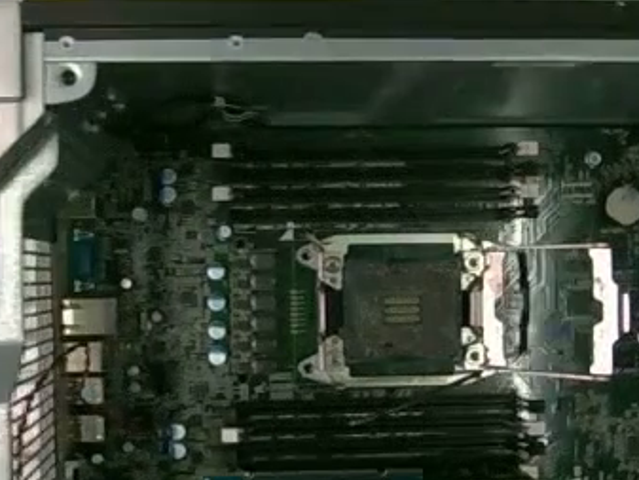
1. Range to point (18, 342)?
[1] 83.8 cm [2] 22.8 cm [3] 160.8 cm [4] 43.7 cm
2
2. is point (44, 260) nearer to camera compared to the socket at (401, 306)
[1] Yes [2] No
1
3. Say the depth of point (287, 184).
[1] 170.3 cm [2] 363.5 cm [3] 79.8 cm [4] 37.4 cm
4
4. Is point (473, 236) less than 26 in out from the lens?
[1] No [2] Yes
2
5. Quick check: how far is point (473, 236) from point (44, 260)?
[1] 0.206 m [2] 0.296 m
1
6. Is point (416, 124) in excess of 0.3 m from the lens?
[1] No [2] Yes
2
